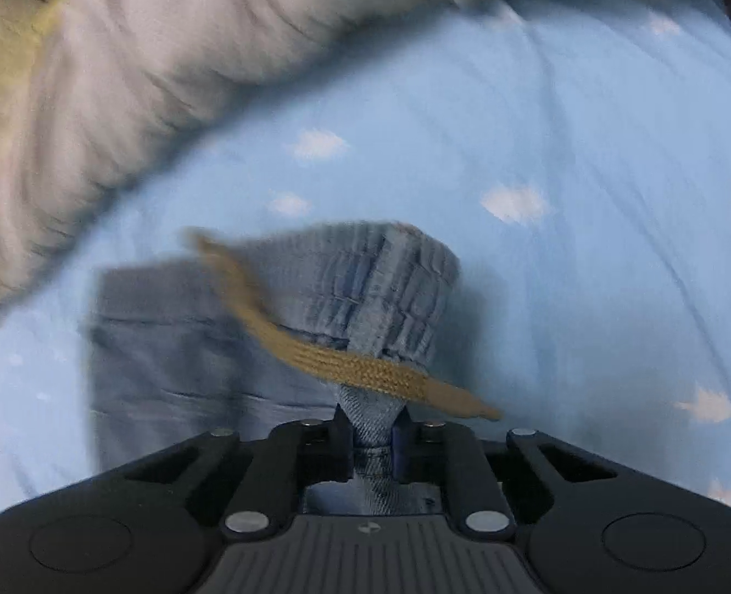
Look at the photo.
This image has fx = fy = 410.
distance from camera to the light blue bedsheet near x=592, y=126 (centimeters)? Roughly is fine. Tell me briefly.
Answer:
About 19 cm.
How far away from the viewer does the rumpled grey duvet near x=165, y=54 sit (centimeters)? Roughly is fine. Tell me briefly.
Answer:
Looks like 22 cm.
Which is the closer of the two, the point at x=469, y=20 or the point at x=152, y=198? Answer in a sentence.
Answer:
The point at x=469, y=20 is in front.
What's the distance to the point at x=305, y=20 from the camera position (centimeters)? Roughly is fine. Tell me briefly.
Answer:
Depth: 21 cm.
